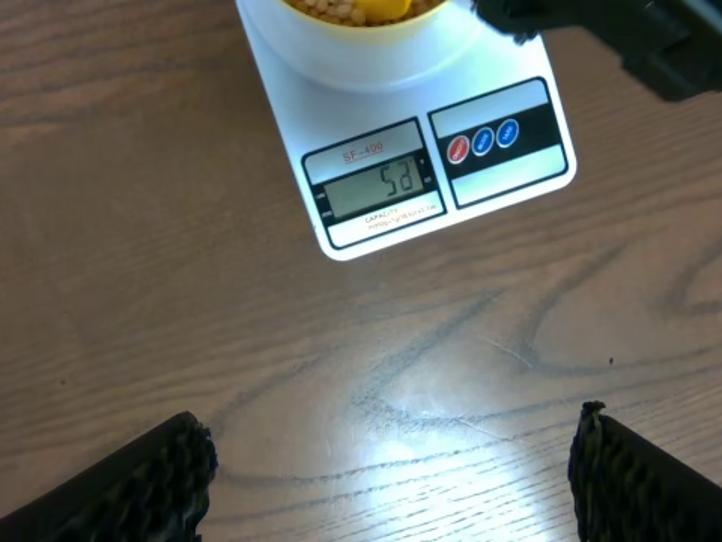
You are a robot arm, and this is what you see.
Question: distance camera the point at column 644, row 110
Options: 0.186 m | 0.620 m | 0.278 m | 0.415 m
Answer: 0.278 m

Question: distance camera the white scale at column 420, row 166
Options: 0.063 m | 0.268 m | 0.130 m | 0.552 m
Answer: 0.268 m

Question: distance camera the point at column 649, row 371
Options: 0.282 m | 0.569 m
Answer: 0.282 m

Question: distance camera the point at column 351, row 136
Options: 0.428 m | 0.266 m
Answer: 0.266 m

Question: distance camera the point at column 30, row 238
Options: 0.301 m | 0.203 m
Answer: 0.301 m

